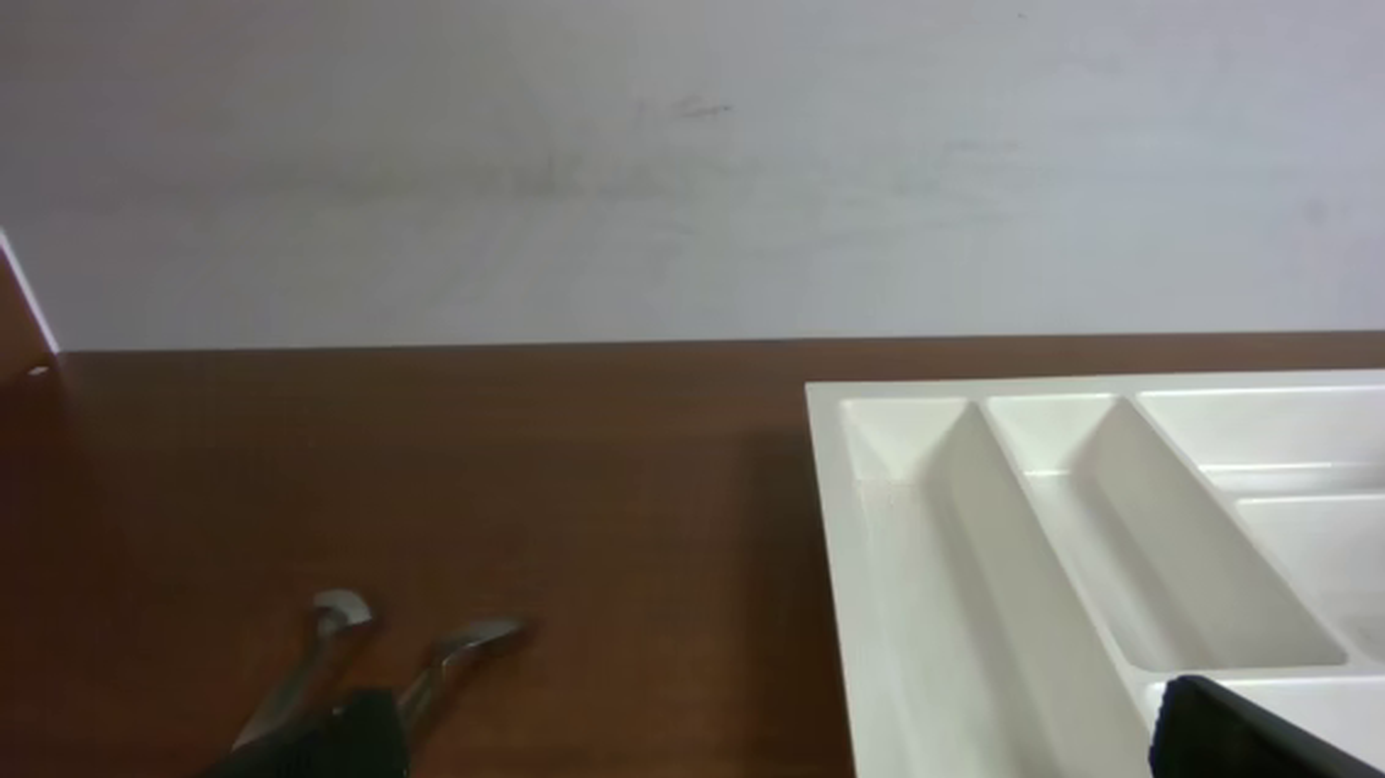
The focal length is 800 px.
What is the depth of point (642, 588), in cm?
37.1
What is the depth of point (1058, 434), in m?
0.44
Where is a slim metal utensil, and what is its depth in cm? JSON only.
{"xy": [346, 612], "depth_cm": 35.2}
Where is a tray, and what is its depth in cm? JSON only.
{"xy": [1024, 561], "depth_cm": 34.2}
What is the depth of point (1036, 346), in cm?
60.8
